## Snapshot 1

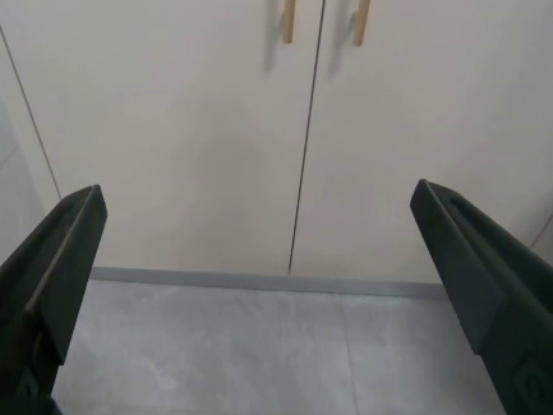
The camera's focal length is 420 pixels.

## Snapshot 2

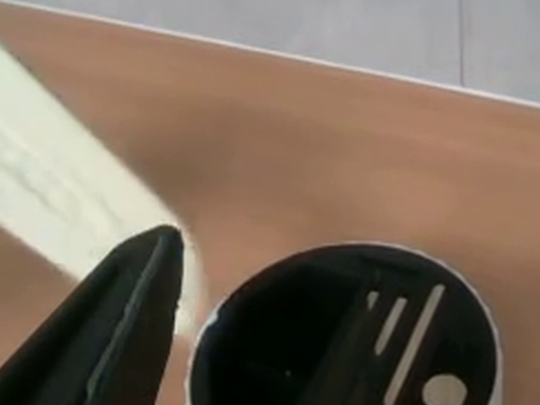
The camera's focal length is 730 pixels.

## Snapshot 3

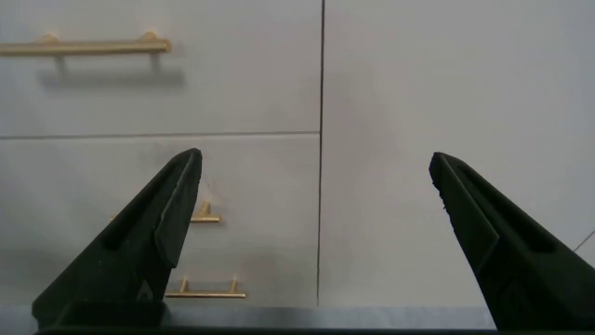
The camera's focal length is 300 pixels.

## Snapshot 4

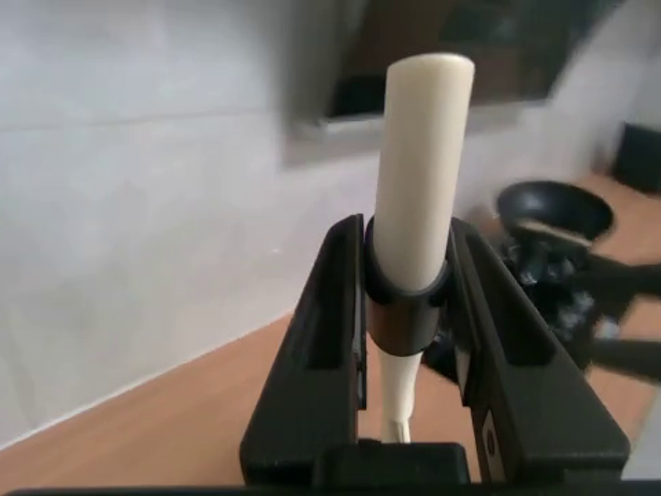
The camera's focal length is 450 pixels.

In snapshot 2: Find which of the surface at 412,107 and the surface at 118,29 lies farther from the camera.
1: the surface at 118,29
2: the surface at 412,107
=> 1: the surface at 118,29
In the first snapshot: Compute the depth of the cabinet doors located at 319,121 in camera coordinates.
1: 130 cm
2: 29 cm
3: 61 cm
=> 3: 61 cm
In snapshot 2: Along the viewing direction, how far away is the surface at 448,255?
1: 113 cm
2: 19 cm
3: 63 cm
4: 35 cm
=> 3: 63 cm
